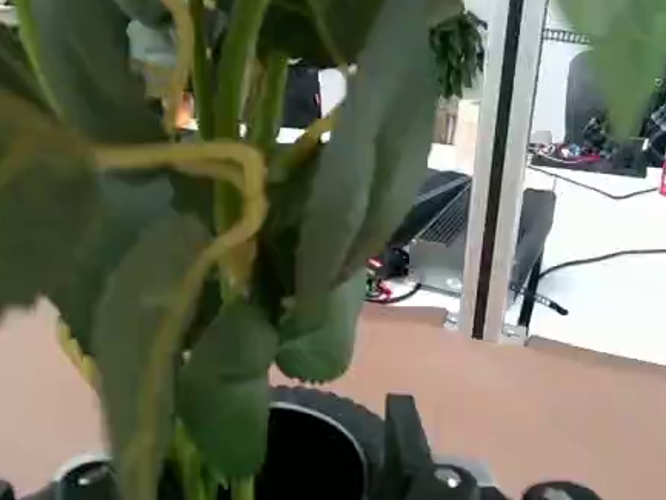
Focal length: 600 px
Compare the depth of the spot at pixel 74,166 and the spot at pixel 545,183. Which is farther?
The spot at pixel 545,183 is more distant.
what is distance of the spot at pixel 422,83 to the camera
I'd estimate 9.6 cm.
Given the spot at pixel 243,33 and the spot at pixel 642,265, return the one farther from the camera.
The spot at pixel 642,265 is farther.
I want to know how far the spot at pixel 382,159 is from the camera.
It's about 9.9 cm away.
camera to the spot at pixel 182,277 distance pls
It's roughly 8.6 cm from the lens.
